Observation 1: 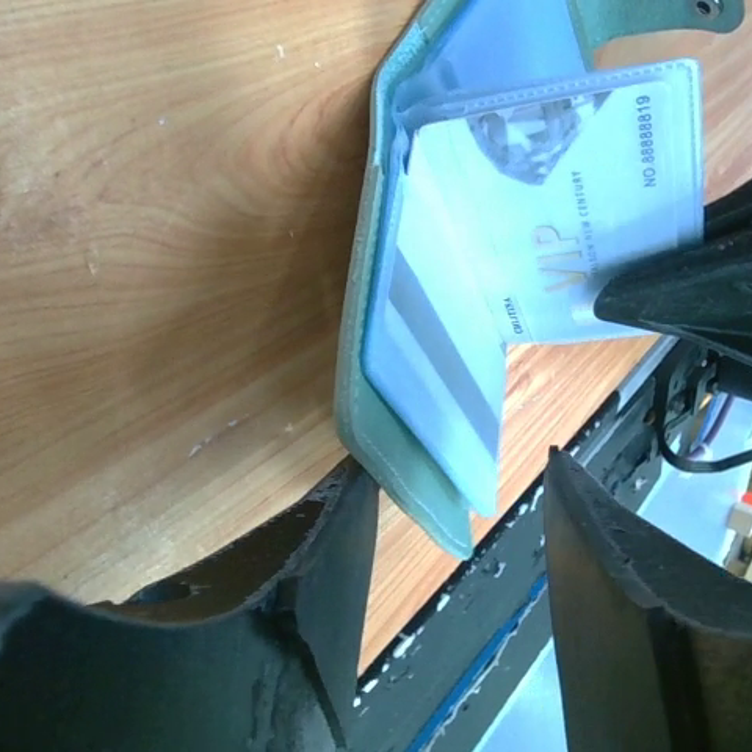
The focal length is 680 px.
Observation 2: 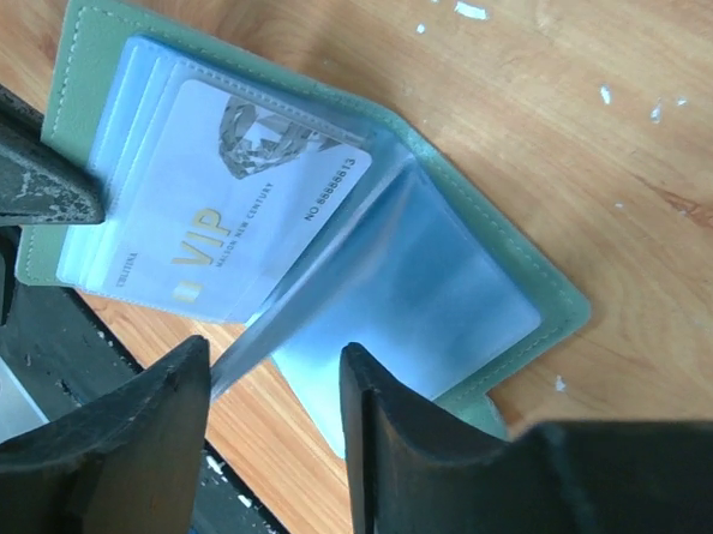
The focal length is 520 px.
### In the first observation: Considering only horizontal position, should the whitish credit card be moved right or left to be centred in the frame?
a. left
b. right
a. left

